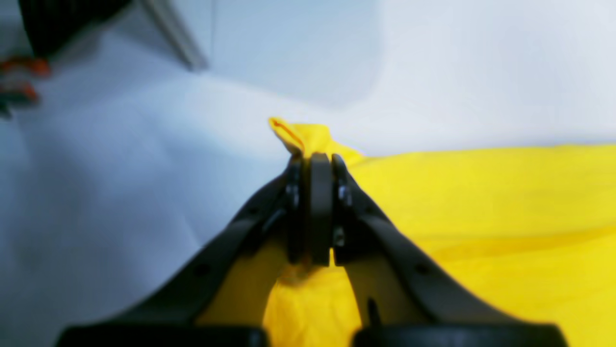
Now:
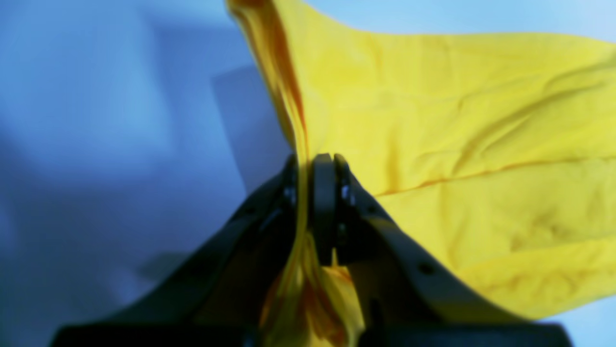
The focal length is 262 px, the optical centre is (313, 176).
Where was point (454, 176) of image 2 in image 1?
hidden
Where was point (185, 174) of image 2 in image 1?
hidden
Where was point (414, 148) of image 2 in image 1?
hidden
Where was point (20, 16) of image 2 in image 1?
[126, 183]
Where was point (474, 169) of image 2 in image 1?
hidden
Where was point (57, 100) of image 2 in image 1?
[141, 239]
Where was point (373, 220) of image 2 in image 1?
on the gripper
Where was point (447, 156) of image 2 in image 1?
hidden
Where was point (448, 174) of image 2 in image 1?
hidden
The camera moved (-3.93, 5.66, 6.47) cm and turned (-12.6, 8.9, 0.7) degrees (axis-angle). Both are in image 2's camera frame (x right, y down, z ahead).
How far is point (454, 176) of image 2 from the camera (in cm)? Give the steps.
Same point in image 1: hidden, so can't triangulate
Depth by eye ≈ 15.4 cm
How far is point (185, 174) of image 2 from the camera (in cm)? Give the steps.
Same point in image 1: hidden, so can't triangulate
Depth by eye ≈ 16.3 cm
